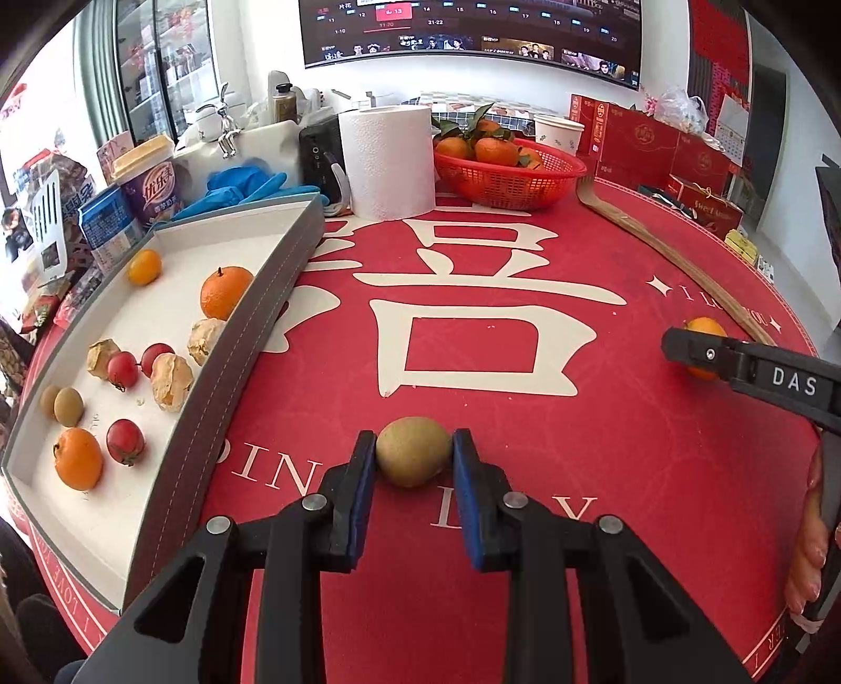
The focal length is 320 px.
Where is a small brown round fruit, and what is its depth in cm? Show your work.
Position in the image: (413, 447)
Edge pixels: (381, 470), (443, 428)
Apparent size = sqrt((443 - 381)**2 + (470 - 428)**2) = 75 px
True size ~ 2.6 cm
Distance = focal length * true size / apparent size = 320 * 2.6 / 75 = 11.1 cm
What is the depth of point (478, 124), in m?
0.25
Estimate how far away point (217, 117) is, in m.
0.21
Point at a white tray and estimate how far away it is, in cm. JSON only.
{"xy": [164, 314], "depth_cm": 19.4}
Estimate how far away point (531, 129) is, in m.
1.16
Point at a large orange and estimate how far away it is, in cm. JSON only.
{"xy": [226, 285], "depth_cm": 15.9}
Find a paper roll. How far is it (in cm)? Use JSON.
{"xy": [387, 143], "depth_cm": 20.7}
